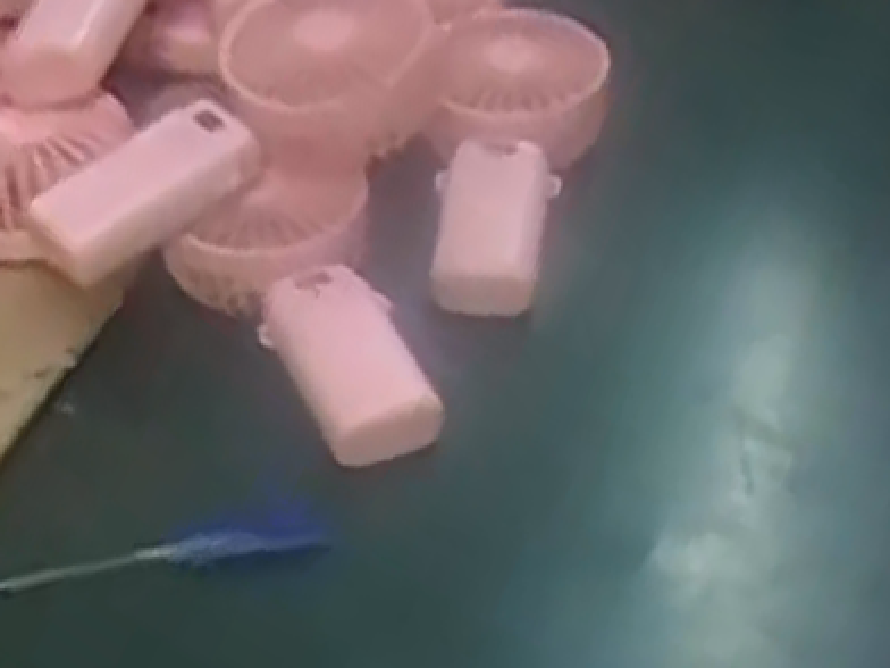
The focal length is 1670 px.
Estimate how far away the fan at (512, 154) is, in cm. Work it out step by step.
Opposite edges: (540, 9), (474, 315)
True span ≈ 13.9 cm
Span in the image = sqrt((540 - 474)^2 + (315 - 9)^2) = 313 px
Depth = focal length * true span / span in the image = 1670 * 13.9 / 313 = 74.2 cm
